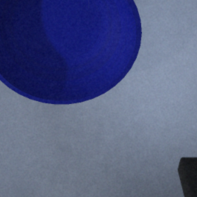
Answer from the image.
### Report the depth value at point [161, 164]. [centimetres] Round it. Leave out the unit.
32

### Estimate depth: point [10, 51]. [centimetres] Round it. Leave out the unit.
24

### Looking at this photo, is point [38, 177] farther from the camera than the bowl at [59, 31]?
yes

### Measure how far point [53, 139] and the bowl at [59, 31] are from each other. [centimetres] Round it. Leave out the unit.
9

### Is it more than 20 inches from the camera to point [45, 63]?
no

